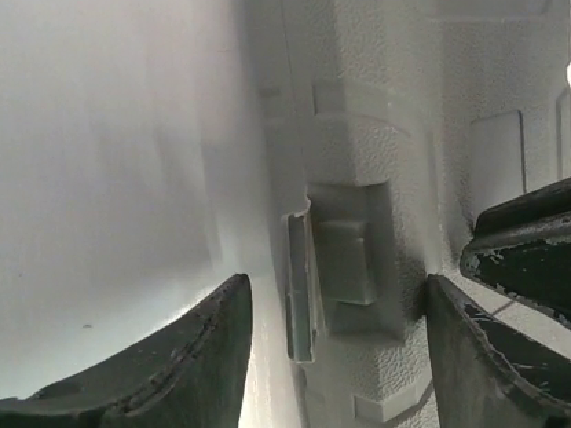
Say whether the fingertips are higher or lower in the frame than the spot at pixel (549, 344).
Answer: Higher
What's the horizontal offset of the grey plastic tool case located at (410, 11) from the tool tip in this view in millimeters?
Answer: 19 mm to the right
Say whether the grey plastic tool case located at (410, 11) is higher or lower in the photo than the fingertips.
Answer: Higher
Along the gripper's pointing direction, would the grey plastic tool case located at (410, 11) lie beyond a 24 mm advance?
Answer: Yes
